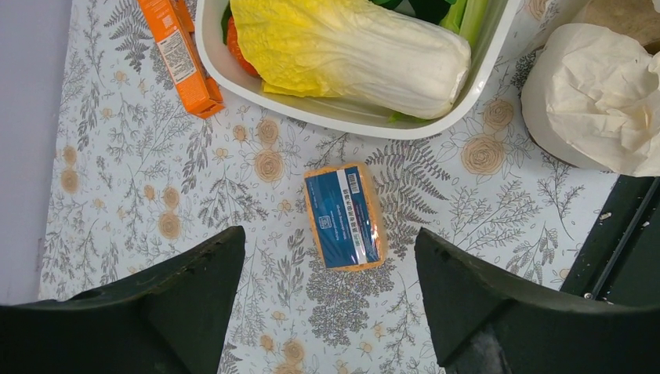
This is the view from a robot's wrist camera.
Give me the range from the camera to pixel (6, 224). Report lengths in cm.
51.6 centimeters
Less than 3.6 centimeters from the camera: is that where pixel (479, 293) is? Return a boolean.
false
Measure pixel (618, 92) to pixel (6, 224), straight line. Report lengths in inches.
29.4 inches
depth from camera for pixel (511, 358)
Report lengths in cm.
6.7 centimeters
